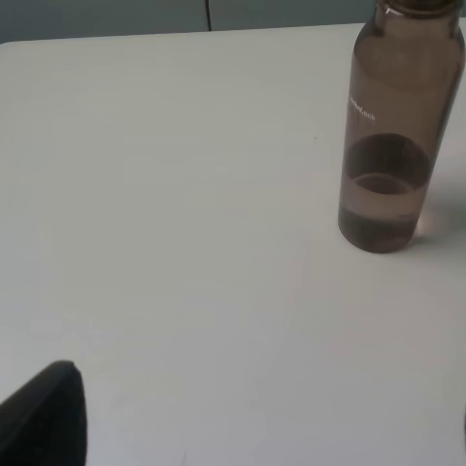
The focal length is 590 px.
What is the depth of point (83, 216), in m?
0.489
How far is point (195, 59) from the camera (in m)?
0.625
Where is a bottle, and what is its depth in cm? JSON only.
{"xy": [409, 57], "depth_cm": 33.4}
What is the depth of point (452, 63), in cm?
33.9
